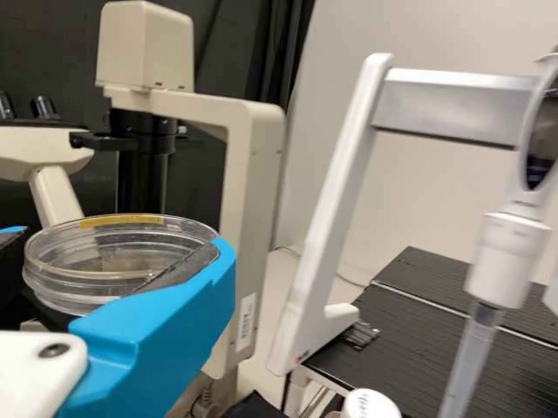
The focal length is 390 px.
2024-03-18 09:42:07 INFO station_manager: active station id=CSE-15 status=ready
What's the camera-distance offset of the point at (367, 194) beyond the point at (380, 121)? I need it in metres. Format: JSON

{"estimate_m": 0.666}

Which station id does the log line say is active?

The active station id is CSE-15.

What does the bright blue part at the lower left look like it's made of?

Plastic

In this image, which is closer: the point at (294, 166) or the cream microscope located at (248, 183)? Format: JSON

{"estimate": "cream microscope located at (248, 183)"}

Is the point at (499, 379) more remote from the camera than the point at (196, 170)? Format: JSON

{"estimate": false}

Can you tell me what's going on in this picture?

A blue-and-white gripper is holding a clear round dish in a lab, with a cream microscope behind it and a white pipette-like tool at the right.

How far apart, point to point, are the point at (268, 16) and the cream microscope located at (248, 183)? I need it in metres. Format: JSON

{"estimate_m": 0.859}

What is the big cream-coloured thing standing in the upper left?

A microscope

